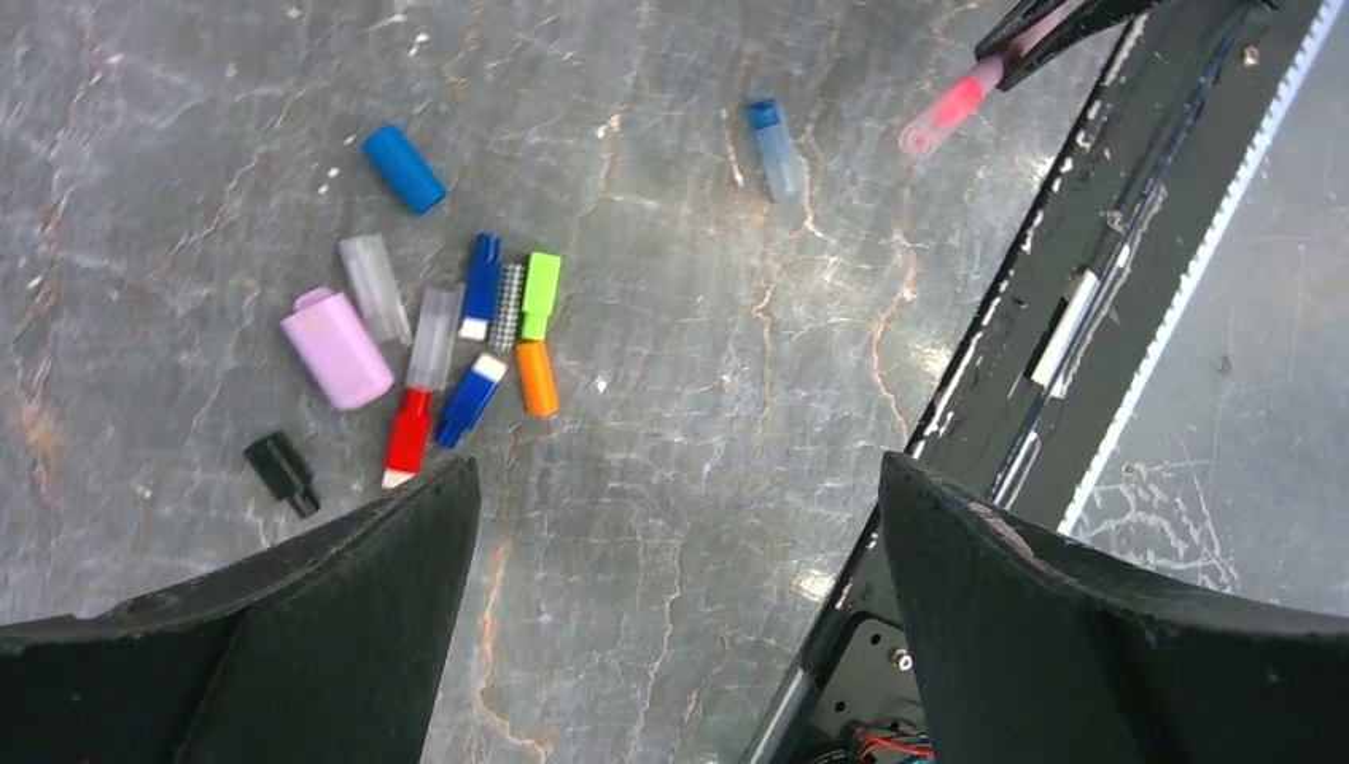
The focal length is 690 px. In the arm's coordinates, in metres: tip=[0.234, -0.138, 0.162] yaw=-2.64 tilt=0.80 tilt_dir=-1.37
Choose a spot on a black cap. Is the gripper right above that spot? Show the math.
Black cap: at (274, 457)
Spot straight below the gripper: (575, 383)
Error right in the picture ≈ -0.115 m
Error up in the picture ≈ -0.020 m
Picture right, in the arm's axes = (cos(yaw), sin(yaw)) = (cos(-2.64), sin(-2.64)) = (-0.877, -0.481)
Picture up, in the arm's axes = (-sin(yaw), cos(yaw)) = (0.481, -0.877)
Move = error right × picture right + error up × picture up = -0.115 × (-0.877, -0.481) + (-0.020) × (0.481, -0.877) = (0.091, 0.073) m
Goal = tip + move = (0.234, -0.138) + (0.091, 0.073) = (0.325, -0.065) m
Length of the move = √(0.091² + 0.073²) = 0.117 m
Lined up (within 0.02 m)? 0.117 ≥ 0.02, so no
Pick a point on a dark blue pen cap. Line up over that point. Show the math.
Dark blue pen cap: at (765, 118)
Spot straight below the gripper: (575, 383)
Error right in the picture ≈ 0.085 m
Error up in the picture ≈ 0.113 m
Picture right, in the arm's axes = (cos(yaw), sin(yaw)) = (cos(-2.64), sin(-2.64)) = (-0.877, -0.481)
Picture up, in the arm's axes = (-sin(yaw), cos(yaw)) = (0.481, -0.877)
Move = error right × picture right + error up × picture up = 0.085 × (-0.877, -0.481) + 0.113 × (0.481, -0.877) = (-0.020, -0.140) m
Goal = tip + move = (0.234, -0.138) + (-0.020, -0.140) = (0.214, -0.278) m
Length of the move = √((-0.020)² + (-0.140)²) = 0.141 m
Lined up already (within 0.02 m)? 0.141 ≥ 0.02, so no
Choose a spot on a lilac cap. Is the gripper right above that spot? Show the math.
Lilac cap: at (325, 330)
Spot straight below the gripper: (575, 383)
Error right in the picture ≈ -0.093 m
Error up in the picture ≈ 0.027 m
Picture right, in the arm's axes = (cos(yaw), sin(yaw)) = (cos(-2.64), sin(-2.64)) = (-0.877, -0.481)
Picture up, in the arm's axes = (-sin(yaw), cos(yaw)) = (0.481, -0.877)
Move = error right × picture right + error up × picture up = -0.093 × (-0.877, -0.481) + 0.027 × (0.481, -0.877) = (0.095, 0.021) m
Goal = tip + move = (0.234, -0.138) + (0.095, 0.021) = (0.329, -0.117) m
Length of the move = √(0.095² + 0.021²) = 0.097 m
Lined up (within 0.02 m)? 0.097 ≥ 0.02, so no
